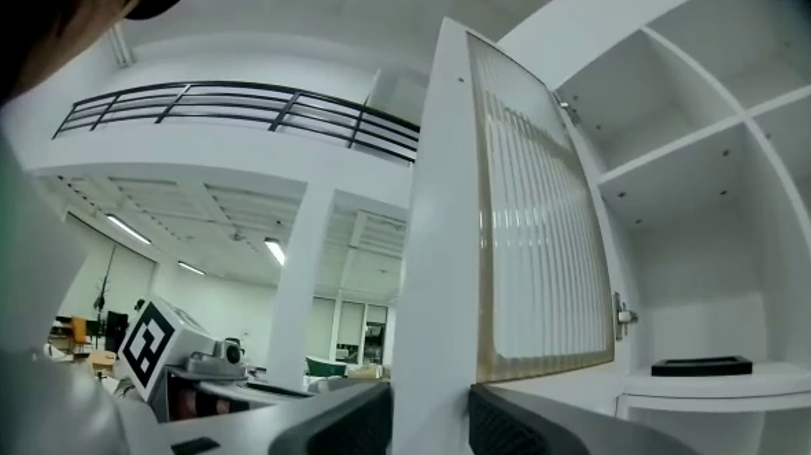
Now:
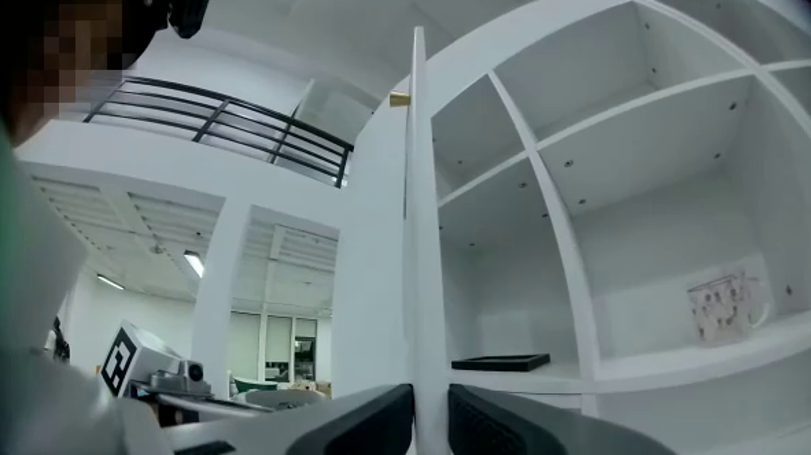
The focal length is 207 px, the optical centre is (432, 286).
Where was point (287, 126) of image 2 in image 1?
[360, 114]
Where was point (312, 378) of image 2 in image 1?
[379, 362]
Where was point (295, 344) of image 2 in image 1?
[366, 329]
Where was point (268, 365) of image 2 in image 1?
[338, 347]
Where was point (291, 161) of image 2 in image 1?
[368, 146]
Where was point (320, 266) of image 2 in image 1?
[396, 254]
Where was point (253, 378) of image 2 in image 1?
[325, 358]
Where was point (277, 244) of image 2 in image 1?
[358, 231]
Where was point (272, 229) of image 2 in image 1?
[354, 216]
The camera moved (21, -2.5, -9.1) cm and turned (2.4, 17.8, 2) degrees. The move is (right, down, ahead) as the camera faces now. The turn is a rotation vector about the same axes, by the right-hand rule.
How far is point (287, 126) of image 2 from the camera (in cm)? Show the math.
Same point in image 1: (360, 114)
Lens distortion: too large to triangulate
Estimated depth ≈ 167.7 cm
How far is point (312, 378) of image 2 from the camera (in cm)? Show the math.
Same point in image 1: (379, 362)
Lens distortion: too large to triangulate
Estimated depth ≈ 525.5 cm
